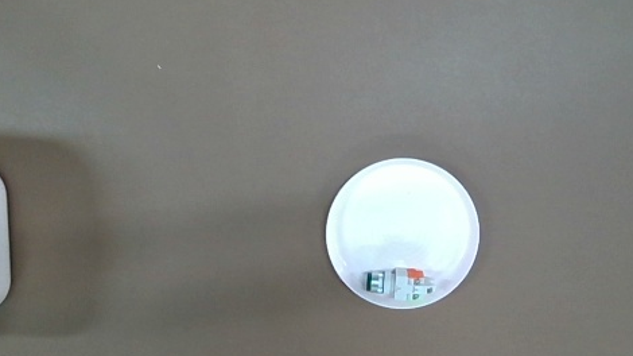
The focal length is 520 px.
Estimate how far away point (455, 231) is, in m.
0.640
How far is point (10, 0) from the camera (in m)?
0.621
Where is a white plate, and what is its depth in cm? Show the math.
Position in the image: (402, 213)
Endpoints: (326, 233), (478, 233)
Apparent size = 478 - 326 = 152 px
Actual size ≈ 18.5 cm
Depth = focal length * actual size / apparent size = 520 * 18.5 / 152 = 63.3 cm
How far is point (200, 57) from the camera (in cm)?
62.3
